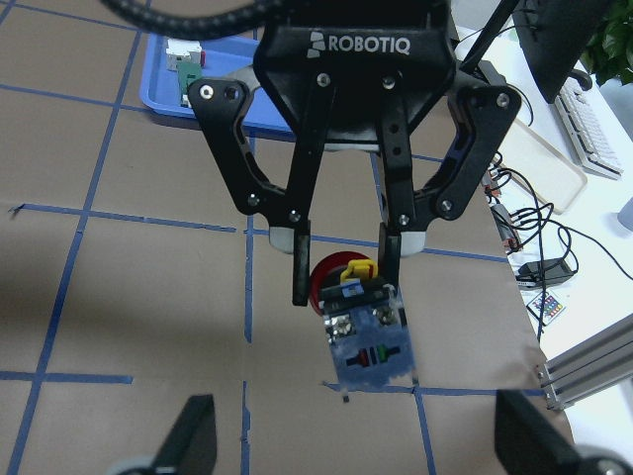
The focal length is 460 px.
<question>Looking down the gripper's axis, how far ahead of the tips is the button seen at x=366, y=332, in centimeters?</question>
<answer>1.9 cm</answer>
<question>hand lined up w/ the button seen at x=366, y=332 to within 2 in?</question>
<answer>yes</answer>
